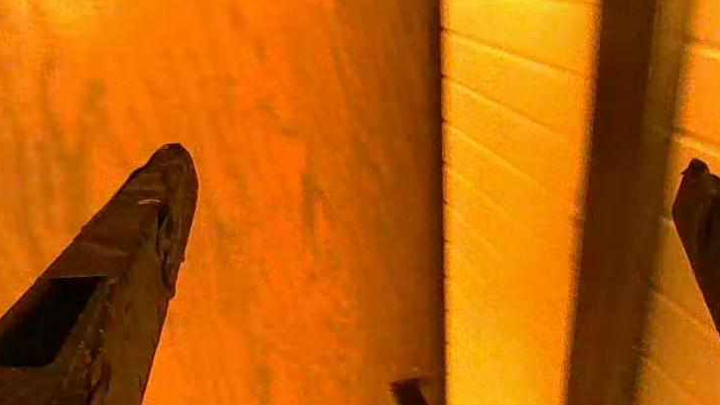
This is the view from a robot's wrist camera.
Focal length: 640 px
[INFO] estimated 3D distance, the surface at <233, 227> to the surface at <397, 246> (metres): 0.118
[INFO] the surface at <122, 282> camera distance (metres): 0.090
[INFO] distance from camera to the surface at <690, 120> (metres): 0.143
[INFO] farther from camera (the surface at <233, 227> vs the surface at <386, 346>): surface at <386, 346>
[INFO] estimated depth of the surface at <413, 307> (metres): 0.490
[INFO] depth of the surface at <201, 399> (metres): 0.464
